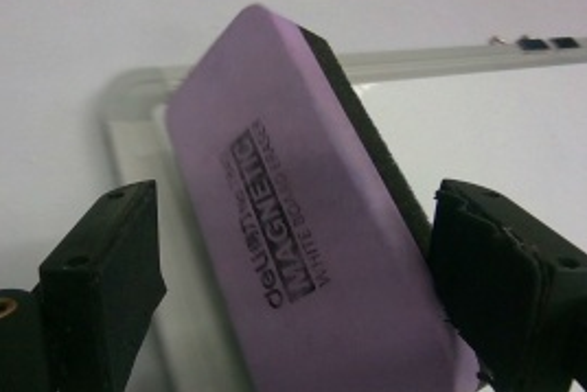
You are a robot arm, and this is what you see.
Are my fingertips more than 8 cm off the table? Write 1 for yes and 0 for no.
0
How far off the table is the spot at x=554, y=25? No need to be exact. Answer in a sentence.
Its height is 0 cm.
